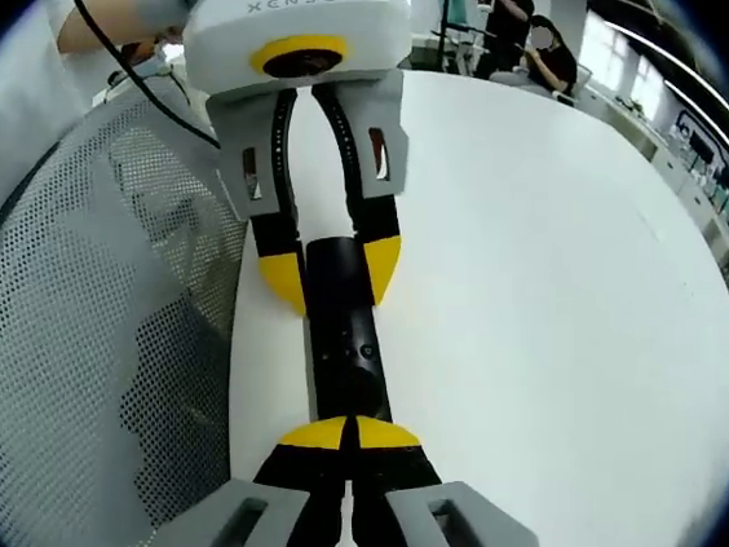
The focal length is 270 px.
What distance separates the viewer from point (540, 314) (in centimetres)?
17.7

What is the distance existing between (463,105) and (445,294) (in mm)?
407

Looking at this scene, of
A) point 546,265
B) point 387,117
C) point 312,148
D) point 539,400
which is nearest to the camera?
point 387,117

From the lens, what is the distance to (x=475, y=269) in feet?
0.652

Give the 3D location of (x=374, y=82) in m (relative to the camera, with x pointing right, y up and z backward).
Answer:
(0.006, 0.091, -0.106)

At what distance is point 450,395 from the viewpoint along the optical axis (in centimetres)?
14.7

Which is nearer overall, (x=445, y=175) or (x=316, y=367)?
(x=316, y=367)

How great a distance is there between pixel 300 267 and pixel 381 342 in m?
0.068

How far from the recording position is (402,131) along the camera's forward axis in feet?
0.400

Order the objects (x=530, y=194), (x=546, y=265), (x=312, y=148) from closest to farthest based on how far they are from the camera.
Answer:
1. (x=546, y=265)
2. (x=530, y=194)
3. (x=312, y=148)

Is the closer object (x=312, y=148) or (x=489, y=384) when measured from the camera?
(x=489, y=384)

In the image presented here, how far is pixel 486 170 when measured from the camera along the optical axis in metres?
0.279

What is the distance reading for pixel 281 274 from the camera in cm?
15.2

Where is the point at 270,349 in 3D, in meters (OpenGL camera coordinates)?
(-0.059, -0.048, -0.161)

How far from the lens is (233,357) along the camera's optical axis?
0.157 metres

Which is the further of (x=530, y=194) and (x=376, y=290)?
(x=530, y=194)

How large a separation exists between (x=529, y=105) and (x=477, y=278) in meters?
0.590

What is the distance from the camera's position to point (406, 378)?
6.03 inches

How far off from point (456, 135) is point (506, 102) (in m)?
0.294

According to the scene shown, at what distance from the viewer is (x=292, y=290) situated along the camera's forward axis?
0.519 ft

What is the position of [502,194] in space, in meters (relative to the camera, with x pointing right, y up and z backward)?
(0.146, 0.084, -0.254)

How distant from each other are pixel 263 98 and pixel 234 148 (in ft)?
0.093

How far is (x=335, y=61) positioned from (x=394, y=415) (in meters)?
0.166
